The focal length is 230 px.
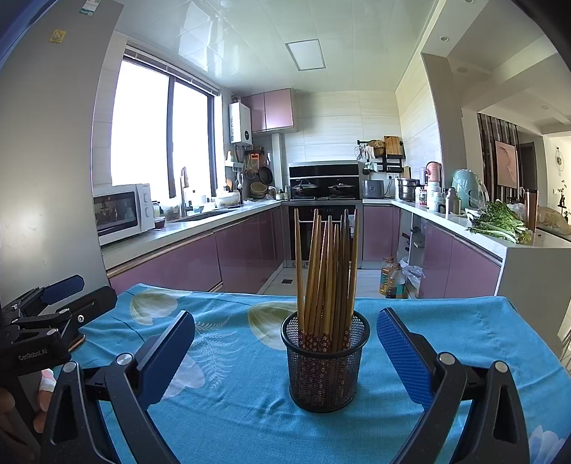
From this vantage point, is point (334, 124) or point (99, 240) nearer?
point (99, 240)

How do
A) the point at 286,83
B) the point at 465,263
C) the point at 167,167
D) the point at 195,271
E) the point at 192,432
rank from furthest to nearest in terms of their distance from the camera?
the point at 286,83, the point at 167,167, the point at 195,271, the point at 465,263, the point at 192,432

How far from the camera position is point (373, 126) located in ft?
8.42

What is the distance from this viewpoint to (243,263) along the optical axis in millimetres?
1612

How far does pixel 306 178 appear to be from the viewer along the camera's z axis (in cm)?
270.5

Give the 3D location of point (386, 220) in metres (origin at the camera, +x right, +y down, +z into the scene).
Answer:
(1.082, -0.142, 2.248)

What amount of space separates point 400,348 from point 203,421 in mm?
227

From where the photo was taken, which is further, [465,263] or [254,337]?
[465,263]

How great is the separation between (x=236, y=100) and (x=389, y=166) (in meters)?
2.10

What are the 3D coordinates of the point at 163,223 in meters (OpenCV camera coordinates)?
(-0.697, -0.063, 1.163)

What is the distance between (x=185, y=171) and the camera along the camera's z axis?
1456 mm

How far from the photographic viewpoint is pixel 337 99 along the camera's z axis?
261.0 cm

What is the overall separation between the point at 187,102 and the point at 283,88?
4.094 ft

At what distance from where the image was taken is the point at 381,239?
7.589 ft

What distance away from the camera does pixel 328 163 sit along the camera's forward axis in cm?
270.1

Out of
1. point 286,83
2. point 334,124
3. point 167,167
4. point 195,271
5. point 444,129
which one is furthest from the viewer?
point 334,124

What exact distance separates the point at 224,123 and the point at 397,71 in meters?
2.07

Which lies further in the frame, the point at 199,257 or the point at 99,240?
the point at 199,257

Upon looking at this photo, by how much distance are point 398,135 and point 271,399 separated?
310.5cm

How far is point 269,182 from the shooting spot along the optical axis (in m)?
2.98

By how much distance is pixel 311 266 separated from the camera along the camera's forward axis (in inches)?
9.86

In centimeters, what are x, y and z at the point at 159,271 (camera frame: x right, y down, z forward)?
(-51.4, 15.2, 80.5)

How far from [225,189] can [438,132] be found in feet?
7.11
